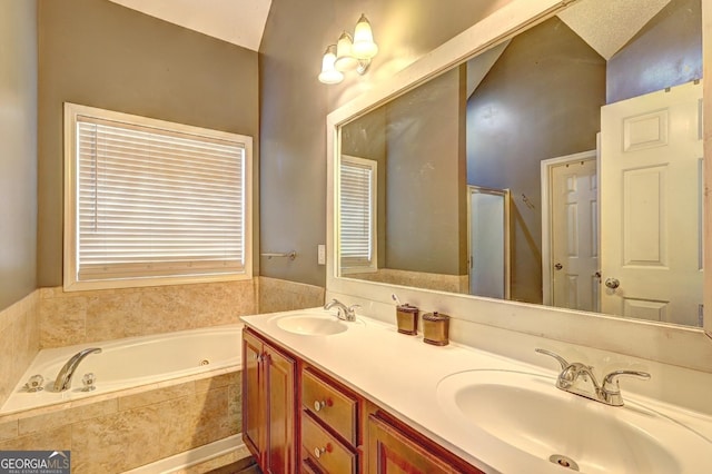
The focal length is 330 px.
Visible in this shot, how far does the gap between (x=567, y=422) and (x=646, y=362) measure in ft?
0.81

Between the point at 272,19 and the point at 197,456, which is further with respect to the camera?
the point at 272,19

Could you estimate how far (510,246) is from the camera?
1.25 metres

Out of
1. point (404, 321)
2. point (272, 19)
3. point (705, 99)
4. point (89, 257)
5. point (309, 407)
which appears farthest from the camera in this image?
point (272, 19)

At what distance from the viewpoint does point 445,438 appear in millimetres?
669

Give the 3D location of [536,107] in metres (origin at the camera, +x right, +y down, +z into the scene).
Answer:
(0.63, -0.45, 1.16)

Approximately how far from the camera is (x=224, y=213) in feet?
9.64

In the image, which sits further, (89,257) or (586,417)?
(89,257)

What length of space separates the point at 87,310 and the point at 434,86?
2.65 metres

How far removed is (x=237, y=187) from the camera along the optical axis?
3.01 metres

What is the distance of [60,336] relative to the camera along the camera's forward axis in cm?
223

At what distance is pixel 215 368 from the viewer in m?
2.02

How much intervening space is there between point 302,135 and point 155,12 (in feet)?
4.98

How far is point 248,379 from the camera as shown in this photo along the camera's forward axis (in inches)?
69.7

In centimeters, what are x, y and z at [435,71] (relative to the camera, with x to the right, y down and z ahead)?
(35, -72, 146)

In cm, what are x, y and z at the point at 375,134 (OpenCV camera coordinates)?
(11, -58, 187)

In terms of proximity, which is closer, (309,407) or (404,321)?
(309,407)

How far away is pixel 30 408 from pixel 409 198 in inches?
79.8

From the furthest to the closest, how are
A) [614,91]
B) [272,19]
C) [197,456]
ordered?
[272,19] > [197,456] > [614,91]

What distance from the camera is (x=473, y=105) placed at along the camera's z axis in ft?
4.54

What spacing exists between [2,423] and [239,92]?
2.65 meters

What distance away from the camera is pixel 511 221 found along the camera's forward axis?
4.09 feet

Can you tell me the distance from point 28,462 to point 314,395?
4.72 ft
